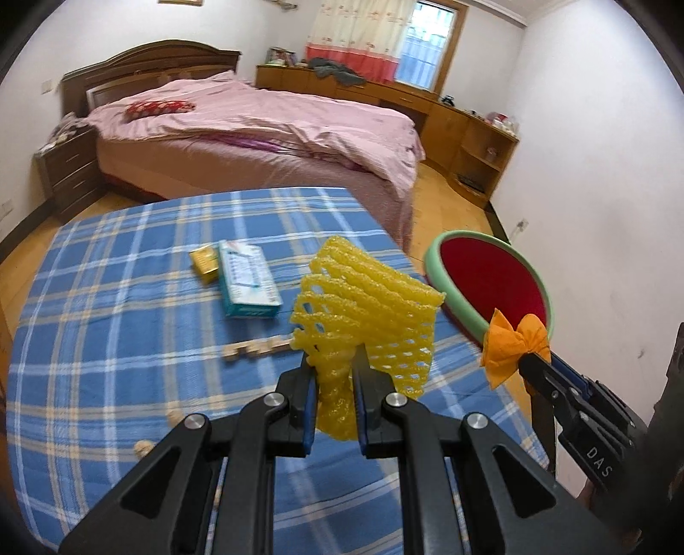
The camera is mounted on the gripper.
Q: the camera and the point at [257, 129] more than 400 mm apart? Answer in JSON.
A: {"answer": true}
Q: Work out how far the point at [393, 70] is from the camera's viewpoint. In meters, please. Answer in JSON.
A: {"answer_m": 2.431}
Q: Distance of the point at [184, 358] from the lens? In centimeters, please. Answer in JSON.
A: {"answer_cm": 19.5}
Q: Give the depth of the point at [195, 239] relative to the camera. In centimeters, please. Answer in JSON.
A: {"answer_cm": 30.3}
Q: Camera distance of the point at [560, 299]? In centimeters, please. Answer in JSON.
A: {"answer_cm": 91.6}
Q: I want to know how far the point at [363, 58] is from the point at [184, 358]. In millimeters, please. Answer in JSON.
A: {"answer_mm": 3631}
